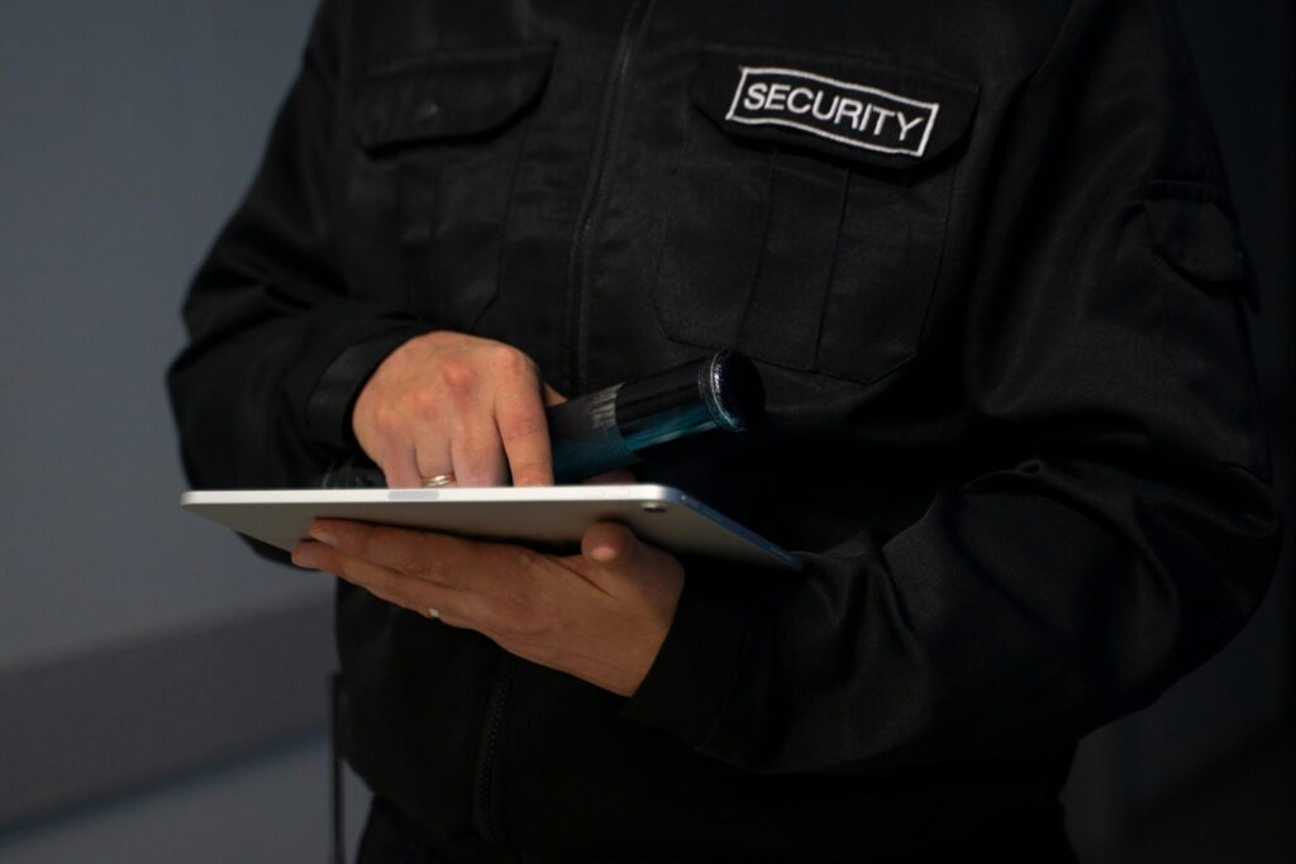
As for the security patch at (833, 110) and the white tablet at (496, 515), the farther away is the security patch.
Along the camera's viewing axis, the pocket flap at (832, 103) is 1.036 m out.
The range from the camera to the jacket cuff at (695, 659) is 0.916 m.
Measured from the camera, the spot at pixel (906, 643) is 0.949 m away.
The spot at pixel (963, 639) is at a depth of 0.946 m.
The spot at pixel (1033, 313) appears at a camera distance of 0.994 m.
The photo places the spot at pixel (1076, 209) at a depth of 0.992 m.
